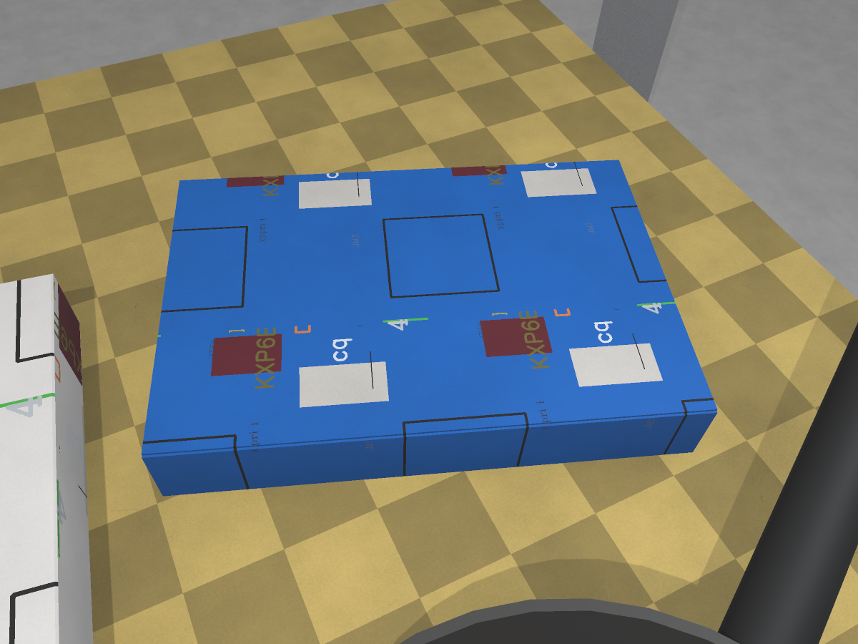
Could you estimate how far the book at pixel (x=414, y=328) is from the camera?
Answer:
31.9 centimeters
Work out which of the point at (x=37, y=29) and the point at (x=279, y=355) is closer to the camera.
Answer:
the point at (x=279, y=355)
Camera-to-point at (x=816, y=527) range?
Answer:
19.7 centimeters
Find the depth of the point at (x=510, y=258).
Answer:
34.6 centimeters
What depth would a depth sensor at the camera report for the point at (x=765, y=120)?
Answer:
173.1 centimeters
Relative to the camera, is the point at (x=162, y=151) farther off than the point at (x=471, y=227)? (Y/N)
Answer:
Y
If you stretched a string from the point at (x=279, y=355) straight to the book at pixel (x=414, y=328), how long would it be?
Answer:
5.6 centimeters
